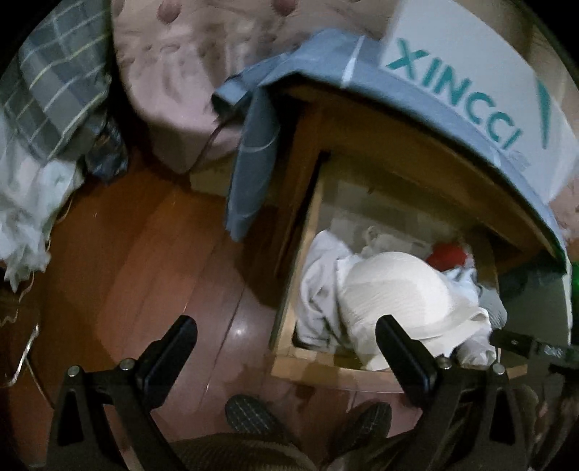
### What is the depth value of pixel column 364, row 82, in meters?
0.091 meters

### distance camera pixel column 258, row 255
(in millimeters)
550 millimeters

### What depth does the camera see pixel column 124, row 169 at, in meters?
0.596 meters

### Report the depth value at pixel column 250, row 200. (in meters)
0.248 meters

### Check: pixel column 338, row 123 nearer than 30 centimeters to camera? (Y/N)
Y

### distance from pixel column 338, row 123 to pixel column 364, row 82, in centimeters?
7.0 centimeters

